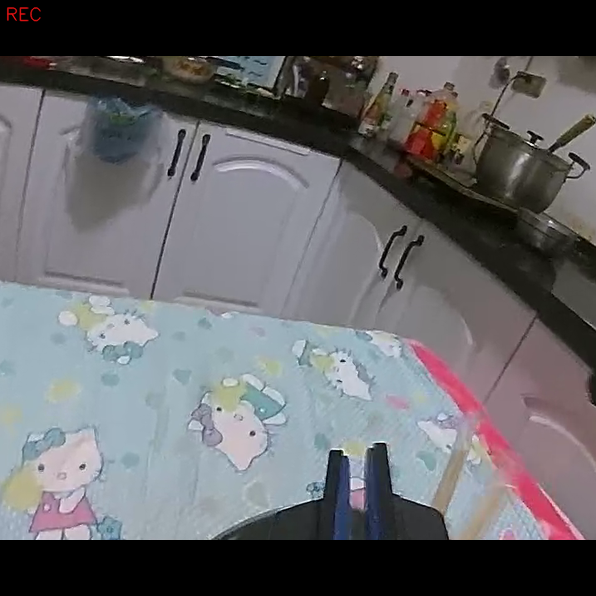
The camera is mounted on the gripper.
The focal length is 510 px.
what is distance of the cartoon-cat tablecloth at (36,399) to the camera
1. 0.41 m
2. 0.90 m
1. 0.41 m
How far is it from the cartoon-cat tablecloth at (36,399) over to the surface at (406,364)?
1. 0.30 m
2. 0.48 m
2. 0.48 m
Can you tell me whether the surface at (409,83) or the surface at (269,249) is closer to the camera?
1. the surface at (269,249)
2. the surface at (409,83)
1. the surface at (269,249)
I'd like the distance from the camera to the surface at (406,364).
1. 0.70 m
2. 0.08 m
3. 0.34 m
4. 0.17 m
1. 0.70 m
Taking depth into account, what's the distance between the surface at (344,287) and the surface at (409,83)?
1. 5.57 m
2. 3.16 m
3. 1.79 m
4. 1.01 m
4. 1.01 m
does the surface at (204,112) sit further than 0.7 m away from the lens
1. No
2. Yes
2. Yes
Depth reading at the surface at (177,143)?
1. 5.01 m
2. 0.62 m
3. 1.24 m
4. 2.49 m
3. 1.24 m
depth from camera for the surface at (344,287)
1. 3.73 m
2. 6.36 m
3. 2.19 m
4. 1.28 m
4. 1.28 m
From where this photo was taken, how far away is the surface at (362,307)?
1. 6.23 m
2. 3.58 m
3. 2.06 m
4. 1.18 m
4. 1.18 m
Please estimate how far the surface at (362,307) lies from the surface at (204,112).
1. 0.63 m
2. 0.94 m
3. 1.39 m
1. 0.63 m
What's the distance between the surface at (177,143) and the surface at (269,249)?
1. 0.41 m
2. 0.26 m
1. 0.41 m
